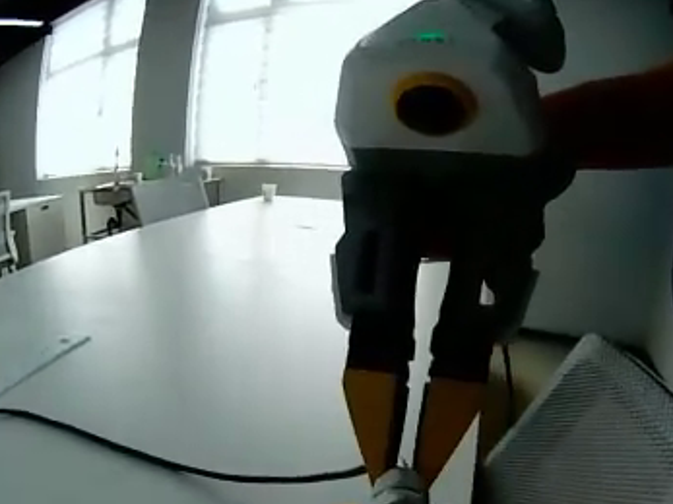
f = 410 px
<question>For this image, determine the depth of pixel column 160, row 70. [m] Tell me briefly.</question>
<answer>About 2.93 meters.</answer>
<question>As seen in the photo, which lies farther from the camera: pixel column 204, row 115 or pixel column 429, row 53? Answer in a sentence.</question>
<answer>Pixel column 204, row 115 sits farther back.</answer>
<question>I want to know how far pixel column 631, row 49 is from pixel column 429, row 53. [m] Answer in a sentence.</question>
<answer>My estimate is 2.58 meters.</answer>
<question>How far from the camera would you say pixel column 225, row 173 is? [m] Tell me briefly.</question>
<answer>About 2.91 meters.</answer>
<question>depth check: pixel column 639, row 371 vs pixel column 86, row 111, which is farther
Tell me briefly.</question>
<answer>Pixel column 86, row 111, by depth.</answer>
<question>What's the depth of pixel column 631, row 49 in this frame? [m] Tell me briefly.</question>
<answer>About 1.73 meters.</answer>
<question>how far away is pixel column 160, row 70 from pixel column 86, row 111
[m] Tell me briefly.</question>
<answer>Around 1.12 meters.</answer>
